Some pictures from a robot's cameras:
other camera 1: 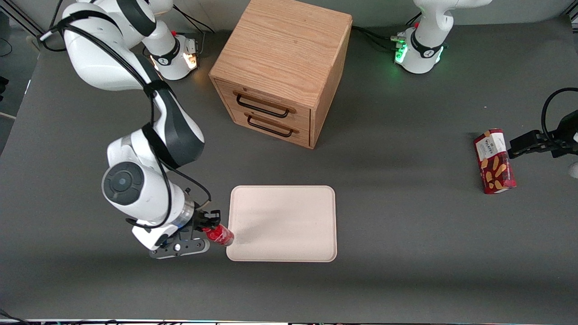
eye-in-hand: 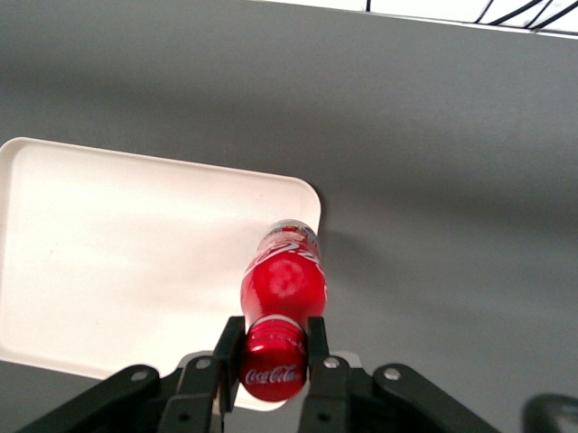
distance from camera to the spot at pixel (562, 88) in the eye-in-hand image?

The spot at pixel (562, 88) in the eye-in-hand image is at a depth of 359 mm.

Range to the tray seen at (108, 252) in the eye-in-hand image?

In camera coordinates, the tray seen at (108, 252) in the eye-in-hand image has a depth of 398 mm.

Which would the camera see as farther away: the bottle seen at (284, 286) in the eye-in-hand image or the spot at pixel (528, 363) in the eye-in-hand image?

Between the bottle seen at (284, 286) in the eye-in-hand image and the spot at pixel (528, 363) in the eye-in-hand image, the object deeper in the scene is the spot at pixel (528, 363) in the eye-in-hand image.

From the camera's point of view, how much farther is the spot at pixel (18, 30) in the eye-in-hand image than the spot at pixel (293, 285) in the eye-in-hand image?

Compared with the spot at pixel (293, 285) in the eye-in-hand image, the spot at pixel (18, 30) in the eye-in-hand image is farther from the lens by 219 mm.

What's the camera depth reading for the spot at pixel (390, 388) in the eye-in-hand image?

From the lens, the spot at pixel (390, 388) in the eye-in-hand image is about 96 mm away.

